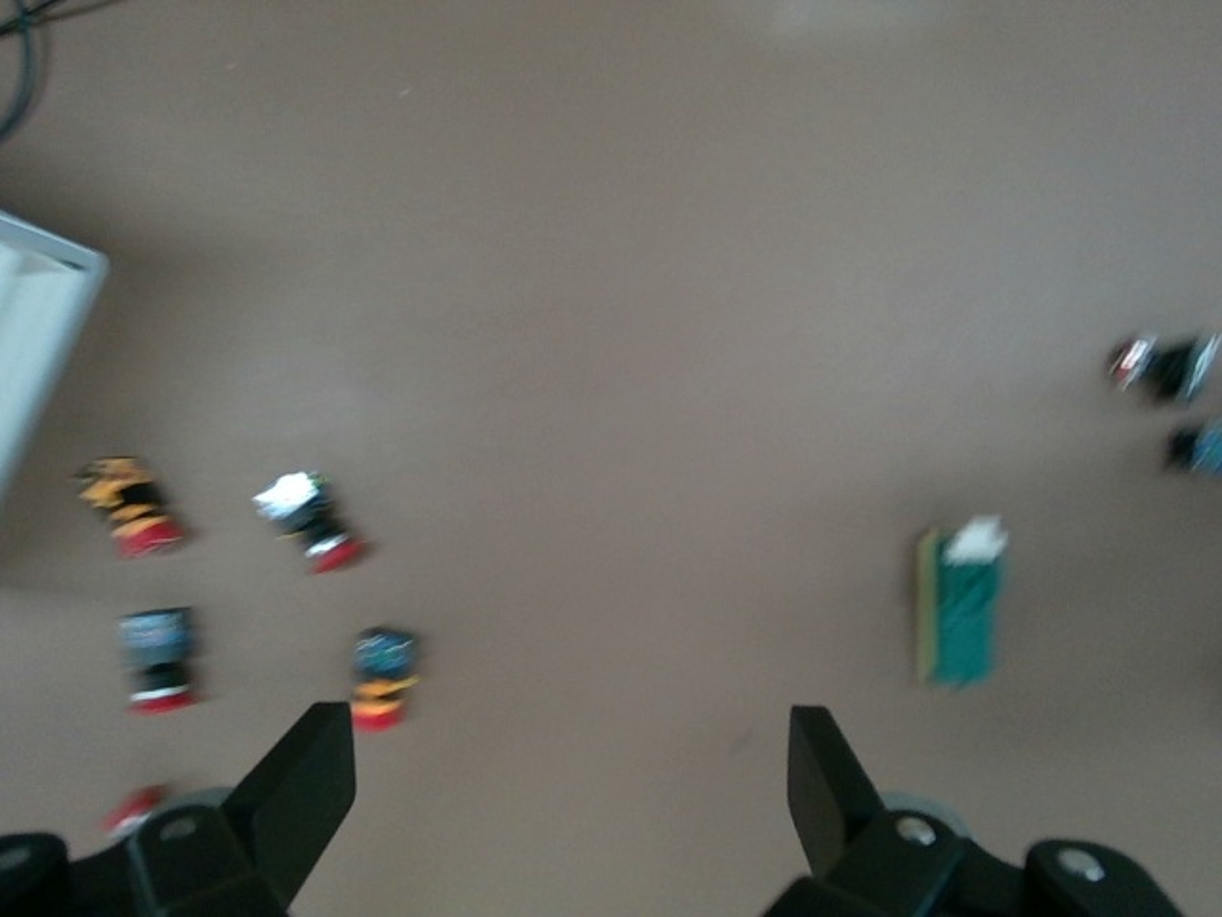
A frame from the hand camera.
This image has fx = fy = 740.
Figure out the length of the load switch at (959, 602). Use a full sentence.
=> Lengthwise, the load switch at (959, 602) comes in at around 13.8 cm.
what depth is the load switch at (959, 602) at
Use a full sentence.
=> Looking through the camera, the load switch at (959, 602) is about 58.9 cm away.
